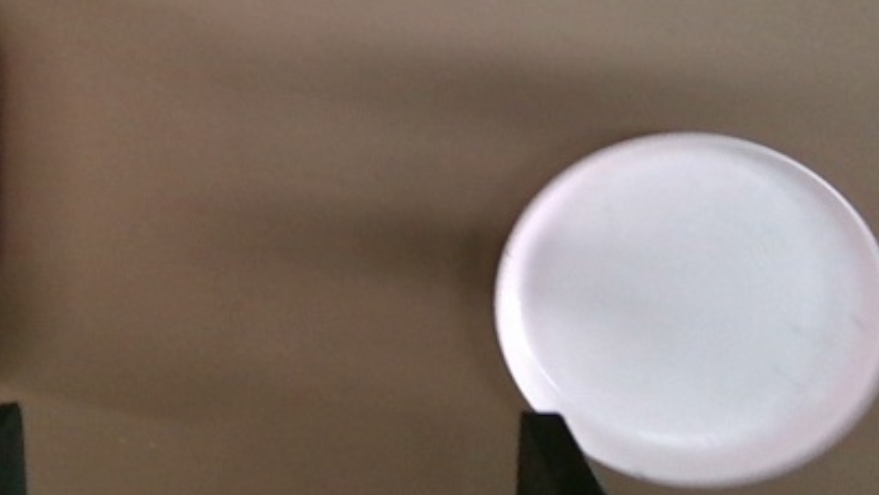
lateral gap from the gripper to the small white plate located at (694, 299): 198 millimeters to the right
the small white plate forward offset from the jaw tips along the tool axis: 261 millimeters
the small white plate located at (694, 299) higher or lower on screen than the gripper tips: higher
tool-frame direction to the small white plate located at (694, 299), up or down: down
